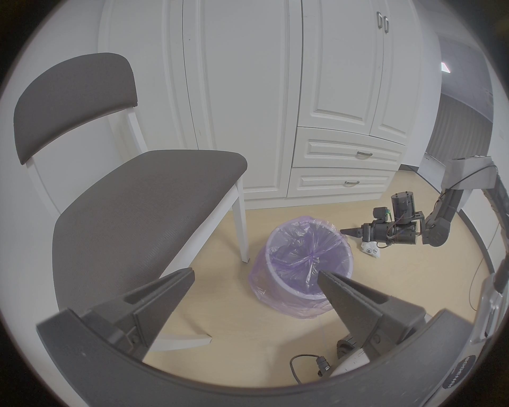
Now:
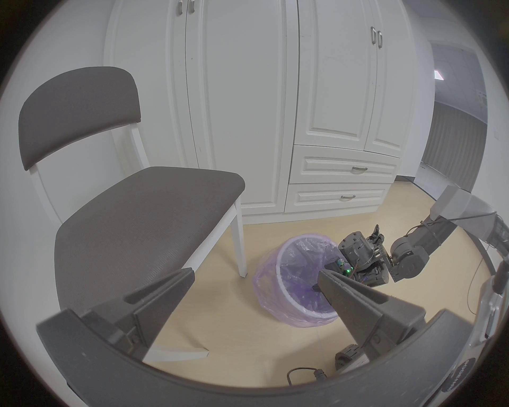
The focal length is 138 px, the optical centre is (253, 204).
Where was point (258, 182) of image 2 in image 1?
[260, 166]
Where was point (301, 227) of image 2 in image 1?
[304, 212]
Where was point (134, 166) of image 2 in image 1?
[132, 151]
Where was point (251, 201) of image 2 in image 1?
[253, 185]
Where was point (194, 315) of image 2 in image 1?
[196, 301]
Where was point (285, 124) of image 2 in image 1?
[288, 105]
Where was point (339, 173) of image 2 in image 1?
[344, 158]
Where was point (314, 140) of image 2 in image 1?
[319, 122]
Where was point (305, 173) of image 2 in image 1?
[308, 157]
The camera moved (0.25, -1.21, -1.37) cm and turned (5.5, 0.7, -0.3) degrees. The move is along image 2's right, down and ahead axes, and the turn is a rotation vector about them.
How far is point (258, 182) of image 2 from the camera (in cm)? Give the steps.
Same point in image 1: (260, 166)
Lens distortion: small
Corrected for the turn = (260, 166) rotated by (-5.5, -0.7, 0.3) degrees = (258, 180)
Shift in y = 180 - 182 = -2 px, too small to triangulate
Depth by eye ≈ 62.5 cm
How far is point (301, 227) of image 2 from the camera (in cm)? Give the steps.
Same point in image 1: (304, 212)
Lens distortion: small
Corrected for the turn = (304, 212) rotated by (-5.5, -0.7, 0.3) degrees = (303, 226)
Shift in x = 303 - 301 = 2 px, too small to triangulate
Depth by eye ≈ 76.7 cm
